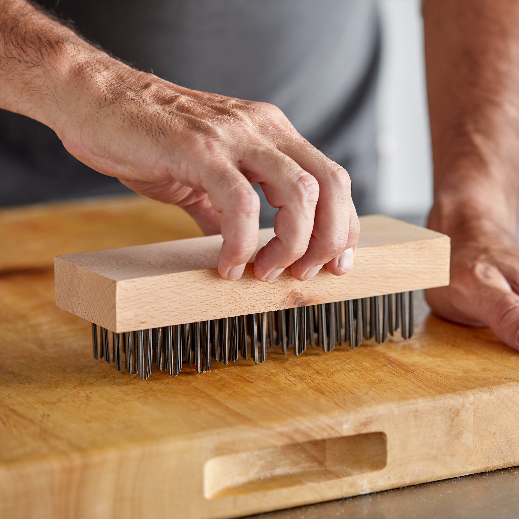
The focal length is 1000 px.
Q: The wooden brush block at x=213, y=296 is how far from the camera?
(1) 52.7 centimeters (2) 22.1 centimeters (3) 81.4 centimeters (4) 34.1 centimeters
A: (1) 52.7 centimeters
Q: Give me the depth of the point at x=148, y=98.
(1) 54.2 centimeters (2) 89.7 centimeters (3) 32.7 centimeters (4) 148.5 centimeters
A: (1) 54.2 centimeters
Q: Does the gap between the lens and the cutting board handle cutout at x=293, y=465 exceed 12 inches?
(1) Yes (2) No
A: (1) Yes
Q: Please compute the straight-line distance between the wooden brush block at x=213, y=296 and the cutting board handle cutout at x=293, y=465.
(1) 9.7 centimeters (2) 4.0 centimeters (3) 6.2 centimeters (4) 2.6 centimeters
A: (1) 9.7 centimeters
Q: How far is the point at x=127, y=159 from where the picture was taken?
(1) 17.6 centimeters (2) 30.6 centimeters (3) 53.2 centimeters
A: (3) 53.2 centimeters
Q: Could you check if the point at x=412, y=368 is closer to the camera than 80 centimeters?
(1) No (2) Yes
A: (2) Yes
